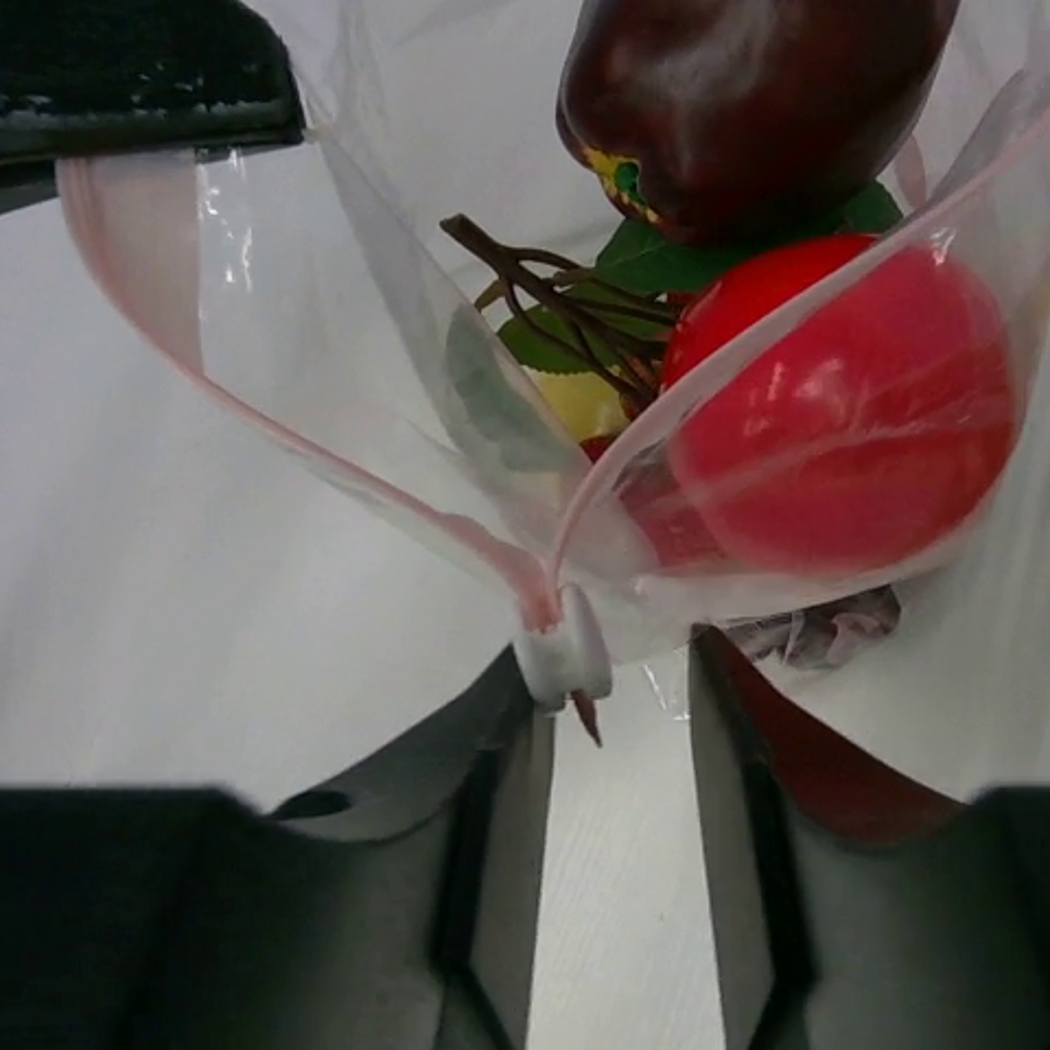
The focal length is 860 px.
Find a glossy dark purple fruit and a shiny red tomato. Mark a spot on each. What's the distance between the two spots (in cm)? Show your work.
Glossy dark purple fruit: pixel (753, 88), depth: about 15.4 cm
Shiny red tomato: pixel (852, 405), depth: about 16.1 cm
Offset in the image plane: about 6.0 cm
Depth offset = 16.1 - 15.4 = 0.7 cm
Straight-line distance = sqrt(offset in the image plane^2 + depth offset^2) = sqrt(6.0^2 + 0.7^2) = 6.0 cm
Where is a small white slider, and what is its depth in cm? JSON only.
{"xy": [565, 652], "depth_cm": 12.2}
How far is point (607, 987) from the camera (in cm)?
33.2
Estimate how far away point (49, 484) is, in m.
0.499
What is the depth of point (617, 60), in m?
0.158
